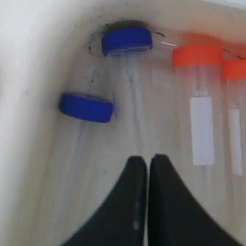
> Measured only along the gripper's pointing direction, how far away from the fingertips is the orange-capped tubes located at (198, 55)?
That'd be 13.0 cm.
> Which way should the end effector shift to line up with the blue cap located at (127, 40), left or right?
For the blue cap located at (127, 40), it's left.
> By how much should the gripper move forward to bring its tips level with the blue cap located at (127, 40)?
The blue cap located at (127, 40): 12.4 cm.
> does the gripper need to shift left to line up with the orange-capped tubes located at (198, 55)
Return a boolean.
false
